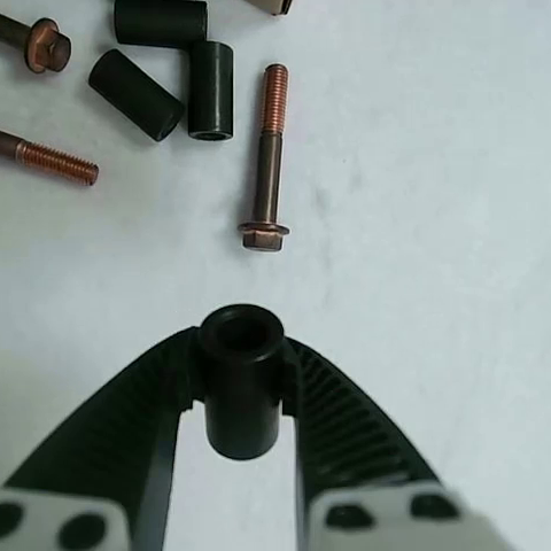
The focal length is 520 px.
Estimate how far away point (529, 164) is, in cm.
21.9
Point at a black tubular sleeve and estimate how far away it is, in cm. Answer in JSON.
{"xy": [242, 386], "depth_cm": 11.6}
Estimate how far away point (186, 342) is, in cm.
12.7
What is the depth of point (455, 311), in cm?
21.8
